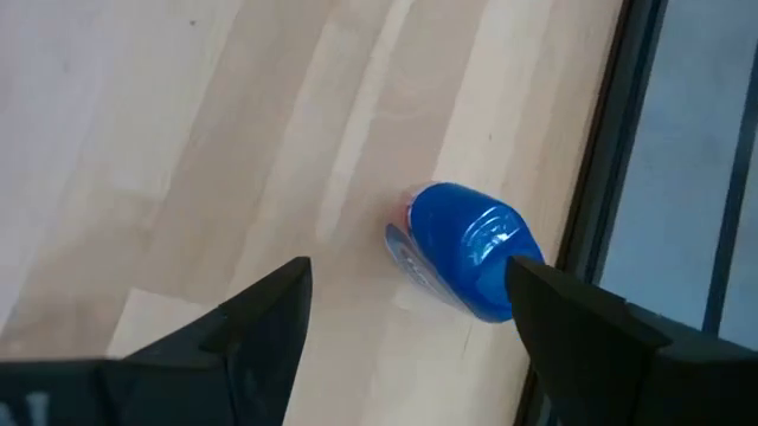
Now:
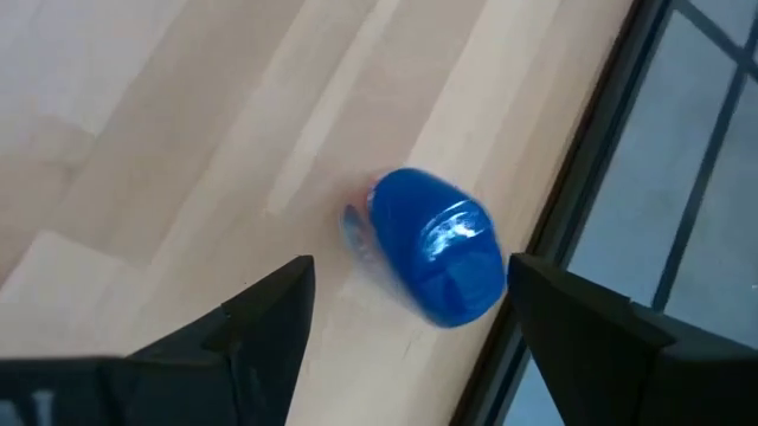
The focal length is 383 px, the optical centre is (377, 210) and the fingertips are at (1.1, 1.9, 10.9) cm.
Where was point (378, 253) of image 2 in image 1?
[423, 262]
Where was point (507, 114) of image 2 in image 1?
[523, 109]
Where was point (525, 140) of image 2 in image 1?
[545, 130]
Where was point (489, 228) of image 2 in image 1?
[523, 227]
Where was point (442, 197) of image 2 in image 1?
[475, 205]
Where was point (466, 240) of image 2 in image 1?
[503, 241]
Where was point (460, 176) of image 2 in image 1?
[488, 176]
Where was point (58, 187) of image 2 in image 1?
[138, 249]
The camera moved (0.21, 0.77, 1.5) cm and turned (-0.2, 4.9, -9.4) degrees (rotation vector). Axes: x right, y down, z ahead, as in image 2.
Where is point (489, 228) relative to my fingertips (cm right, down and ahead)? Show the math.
In image 1: (523, 227)
Lens distortion: small
Without the rotation = (523, 227) rotated by (0.2, -4.9, 9.4) degrees = (482, 246)
Parallax in y = 246 − 228 = 18 px
Pixels from centre = 246 − 210 = 36 px
Depth = (focal length × move down − pixels from centre × move ahead) ÷ parallax = (383 × 0.77 − 36 × 1.5) ÷ 18 = (294.91 − 54) ÷ 18 = 240.91 ÷ 18 = 13.4 cm
Right of the camera = (x − centre x) × depth ÷ focal length = (489 − 377) × 13.4 ÷ 383 = 3.9 cm
Down from the camera = (y − centre y) × depth ÷ focal length = (228 − 210) × 13.4 ÷ 383 = 0.6 cm
From the fingertips = (right, down, depth) − fingertips = (3.9, 0.6, 13.4) − (1.1, 1.9, 10.9) = (2.8, -1.3, 2.5) cm
Is that point where the fingertips would close? no
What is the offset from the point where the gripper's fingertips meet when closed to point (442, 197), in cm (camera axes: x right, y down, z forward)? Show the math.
In image 1: (475, 205)
Lens distortion: small
Without the rotation = (475, 205) rotated by (0.2, -4.9, 9.4) degrees = (441, 217)
Parallax in y = 217 − 197 = 20 px
Pixels from centre = 217 − 210 = 7 px
Depth = (focal length × move down − pixels from centre × move ahead) ÷ parallax = (383 × 0.77 − 7 × 1.5) ÷ 20 = (294.91 − 10.5) ÷ 20 = 284.41 ÷ 20 = 14.2 cm
Right of the camera = (x − centre x) × depth ÷ focal length = (442 − 377) × 14.2 ÷ 383 = 2.4 cm
Down from the camera = (y − centre y) × depth ÷ focal length = (197 − 210) × 14.2 ÷ 383 = -0.5 cm
From the fingertips = (right, down, depth) − fingertips = (2.4, -0.5, 14.2) − (1.1, 1.9, 10.9) = (1.3, -2.4, 3.3) cm
Is that point where the fingertips would close? no
